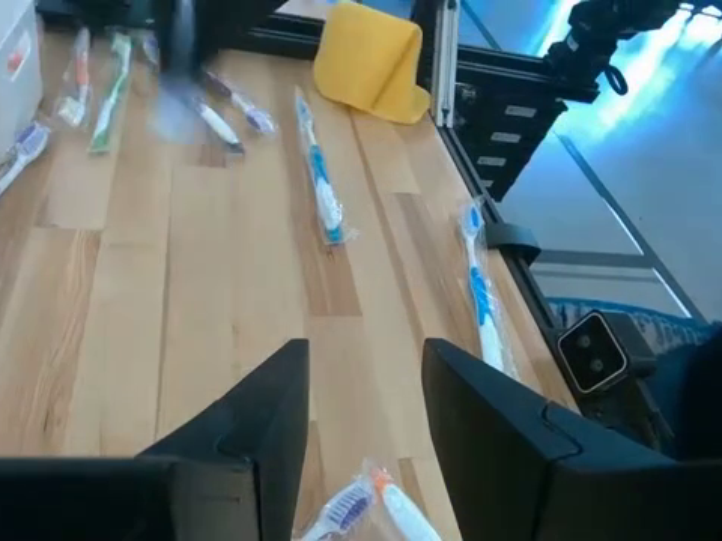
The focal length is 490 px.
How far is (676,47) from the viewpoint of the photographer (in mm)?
4167

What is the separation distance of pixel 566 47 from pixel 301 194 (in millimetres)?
478

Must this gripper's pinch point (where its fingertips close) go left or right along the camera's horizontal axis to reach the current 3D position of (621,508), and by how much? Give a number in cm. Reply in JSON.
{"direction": "right", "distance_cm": 2.2}

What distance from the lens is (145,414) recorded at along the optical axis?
0.256 meters

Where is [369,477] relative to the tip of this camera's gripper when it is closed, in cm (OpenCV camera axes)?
(0.1, 9.2, 15.3)

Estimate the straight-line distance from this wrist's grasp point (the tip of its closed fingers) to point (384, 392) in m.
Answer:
0.205

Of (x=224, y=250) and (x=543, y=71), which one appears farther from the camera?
(x=543, y=71)

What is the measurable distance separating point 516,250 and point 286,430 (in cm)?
39.2

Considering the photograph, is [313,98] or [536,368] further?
[313,98]

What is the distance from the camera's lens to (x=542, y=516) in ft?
0.202

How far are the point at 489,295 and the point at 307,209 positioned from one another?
0.523 ft

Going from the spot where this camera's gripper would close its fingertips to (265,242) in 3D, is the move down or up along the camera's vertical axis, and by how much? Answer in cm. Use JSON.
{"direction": "up", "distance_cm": 4.1}

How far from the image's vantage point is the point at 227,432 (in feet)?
0.203

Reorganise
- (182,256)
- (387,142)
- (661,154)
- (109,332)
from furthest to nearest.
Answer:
(661,154) → (387,142) → (182,256) → (109,332)

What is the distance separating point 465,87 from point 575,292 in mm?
1351

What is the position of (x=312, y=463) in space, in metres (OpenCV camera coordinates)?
(-0.027, 0.106, 0.264)

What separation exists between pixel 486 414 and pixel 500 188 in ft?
2.457

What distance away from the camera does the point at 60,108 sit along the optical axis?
0.389 m

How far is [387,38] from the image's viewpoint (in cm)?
49.4

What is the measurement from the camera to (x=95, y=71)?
0.442m

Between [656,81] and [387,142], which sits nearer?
[387,142]

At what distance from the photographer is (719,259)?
2201 millimetres

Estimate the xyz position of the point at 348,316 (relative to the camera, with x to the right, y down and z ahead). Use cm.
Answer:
(-0.9, 3.2, 33.9)

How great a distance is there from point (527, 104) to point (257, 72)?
1.218 ft

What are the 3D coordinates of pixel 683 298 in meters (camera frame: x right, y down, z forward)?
(1.239, 0.107, 1.942)

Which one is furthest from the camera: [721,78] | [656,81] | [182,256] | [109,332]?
[721,78]

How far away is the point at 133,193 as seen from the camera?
0.359m
